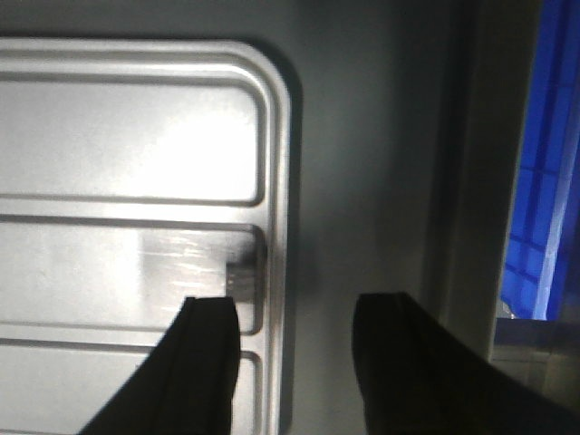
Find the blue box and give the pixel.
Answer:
(548, 181)

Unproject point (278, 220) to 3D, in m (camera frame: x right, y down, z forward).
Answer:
(-0.004, 0.006, 0.146)

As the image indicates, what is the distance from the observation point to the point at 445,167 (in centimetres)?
14.4

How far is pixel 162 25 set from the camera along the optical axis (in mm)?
134

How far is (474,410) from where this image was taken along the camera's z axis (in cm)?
6.7

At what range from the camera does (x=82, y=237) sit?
0.150 meters

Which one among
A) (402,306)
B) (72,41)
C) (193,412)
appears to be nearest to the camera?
(193,412)

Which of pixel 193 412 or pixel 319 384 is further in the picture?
pixel 319 384

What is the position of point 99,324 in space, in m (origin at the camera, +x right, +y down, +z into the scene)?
(-0.066, 0.043, 0.158)

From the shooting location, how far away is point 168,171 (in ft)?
0.467

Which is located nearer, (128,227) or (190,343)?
(190,343)

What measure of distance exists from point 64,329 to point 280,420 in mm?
85

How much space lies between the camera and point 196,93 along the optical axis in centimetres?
13.6

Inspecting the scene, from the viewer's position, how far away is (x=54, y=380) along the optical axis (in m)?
0.165

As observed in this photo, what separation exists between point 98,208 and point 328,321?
3.43 inches

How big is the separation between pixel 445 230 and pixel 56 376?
14.7cm

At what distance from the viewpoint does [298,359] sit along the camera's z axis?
0.164 m

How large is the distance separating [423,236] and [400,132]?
0.036 meters
